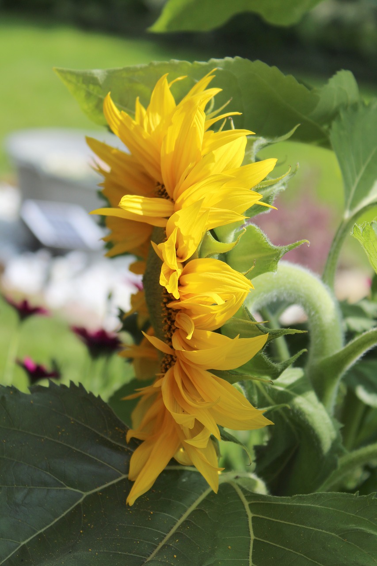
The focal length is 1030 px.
What's the depth of the yellow petal @ column 181, row 143 in this frame in cm?
47.4 cm

What is the distance between the camera and the large green leaf @ column 237, row 84 in cm?
51.7 cm

What depth would a depth sensor at the camera report for the sunflower bloom @ column 180, row 283 in cm?
46.5 cm

Quick one: depth of the spot at column 279, row 442 in cm?
50.8 cm

How far are the yellow petal @ column 181, row 143 and the large green leaf @ column 237, row 84 from each other in cm?
6.3 cm

For this image, is the spot at column 225, row 97 less than 130 cm away from the camera? Reply YES or NO.
YES

I'd like to know the distance between the spot at column 279, row 442 and the sunflower bloom @ column 180, row 283. Use cm.
10.2 cm

What is the distance between the camera and the spot at column 184, row 261 in cm?
46.4 cm

